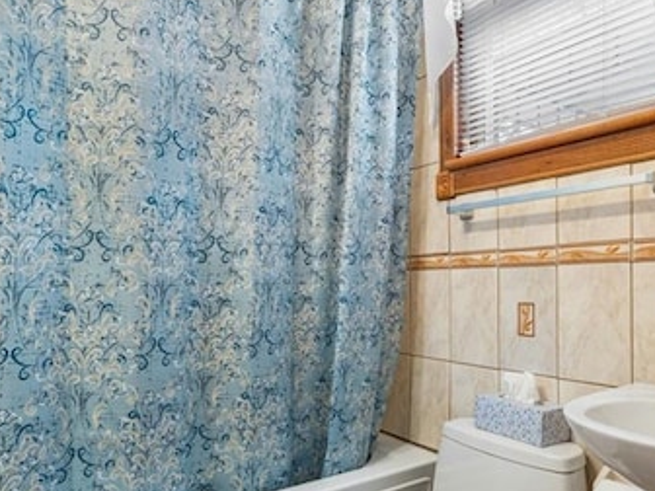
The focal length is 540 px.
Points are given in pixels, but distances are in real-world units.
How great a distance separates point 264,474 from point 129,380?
18.1 inches

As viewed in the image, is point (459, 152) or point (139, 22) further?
point (459, 152)

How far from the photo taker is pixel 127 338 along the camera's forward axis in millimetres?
1352

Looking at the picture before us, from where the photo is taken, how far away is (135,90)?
1.38 m

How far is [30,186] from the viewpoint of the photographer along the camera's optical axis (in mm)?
1271

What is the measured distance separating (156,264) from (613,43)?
4.05 ft

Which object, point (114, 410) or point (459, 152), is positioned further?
point (459, 152)

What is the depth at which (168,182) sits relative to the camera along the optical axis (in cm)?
142

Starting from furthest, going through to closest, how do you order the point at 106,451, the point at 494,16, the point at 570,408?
the point at 494,16 → the point at 106,451 → the point at 570,408

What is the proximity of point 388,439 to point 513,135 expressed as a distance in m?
1.13

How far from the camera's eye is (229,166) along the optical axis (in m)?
1.52

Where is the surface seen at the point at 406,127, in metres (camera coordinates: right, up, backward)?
(0.27, 0.39, -1.83)

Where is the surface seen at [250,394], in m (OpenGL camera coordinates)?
(-0.20, -0.41, -1.52)

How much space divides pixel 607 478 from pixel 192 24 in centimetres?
146

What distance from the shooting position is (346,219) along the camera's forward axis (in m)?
1.63

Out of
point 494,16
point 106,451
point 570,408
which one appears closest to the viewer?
point 570,408

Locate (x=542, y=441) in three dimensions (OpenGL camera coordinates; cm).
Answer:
(51, -46, -121)

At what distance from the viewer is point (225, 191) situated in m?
1.51

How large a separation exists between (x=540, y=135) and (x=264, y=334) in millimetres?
933

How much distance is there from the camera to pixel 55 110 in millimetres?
1308

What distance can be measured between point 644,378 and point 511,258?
0.47 metres

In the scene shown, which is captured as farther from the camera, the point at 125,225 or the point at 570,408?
the point at 125,225

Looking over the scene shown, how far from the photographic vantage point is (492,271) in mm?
1528
